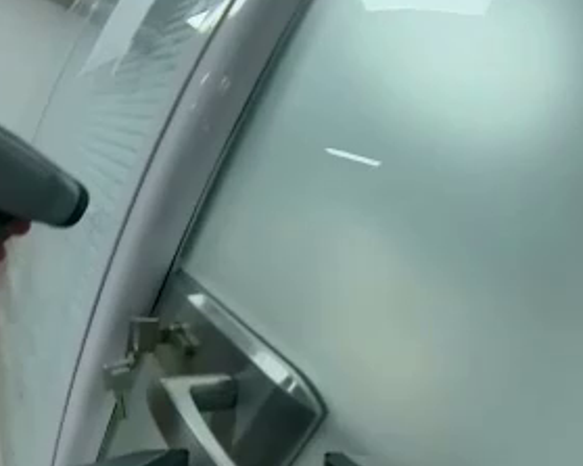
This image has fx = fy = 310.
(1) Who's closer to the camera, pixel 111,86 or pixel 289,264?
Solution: pixel 289,264
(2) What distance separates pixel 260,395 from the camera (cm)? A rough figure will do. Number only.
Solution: 16
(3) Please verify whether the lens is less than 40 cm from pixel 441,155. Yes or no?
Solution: yes
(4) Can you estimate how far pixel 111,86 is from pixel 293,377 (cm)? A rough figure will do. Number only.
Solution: 46
